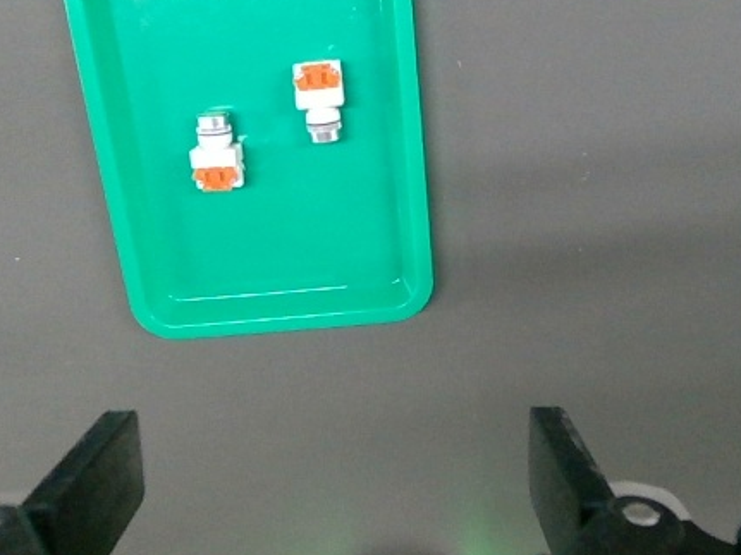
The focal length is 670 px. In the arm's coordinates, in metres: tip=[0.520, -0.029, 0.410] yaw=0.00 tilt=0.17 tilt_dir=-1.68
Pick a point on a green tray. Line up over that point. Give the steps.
Green tray: at (193, 23)
Going straight down, the gripper lands at: (376, 153)
Error right in the picture ≈ -0.145 m
Error up in the picture ≈ 0.110 m
Picture right, in the arm's axes = (cos(yaw), sin(yaw)) = (cos(0.00), sin(0.00)) = (1.000, 0.000)
Picture up, in the arm's axes = (-sin(yaw), cos(yaw)) = (0.000, 1.000)
Move = error right × picture right + error up × picture up = -0.145 × (1.000, 0.000) + 0.110 × (0.000, 1.000) = (-0.145, 0.110) m
Goal = tip + move = (0.520, -0.029) + (-0.145, 0.110) = (0.375, 0.081) m
Length of the move = √((-0.145)² + 0.110²) = 0.182 m
Lined up to begin with (within 0.02 m)? 0.182 ≥ 0.02, so no
